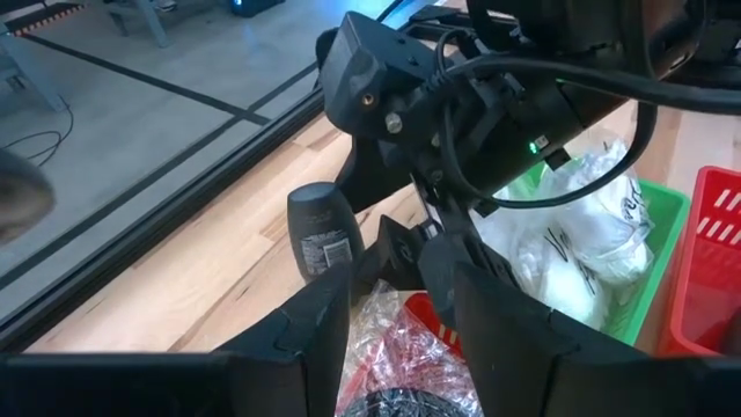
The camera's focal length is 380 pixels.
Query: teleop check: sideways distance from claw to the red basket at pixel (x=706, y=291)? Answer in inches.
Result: Right 8.6 in
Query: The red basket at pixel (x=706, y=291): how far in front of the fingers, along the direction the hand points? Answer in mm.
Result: Around 125 mm
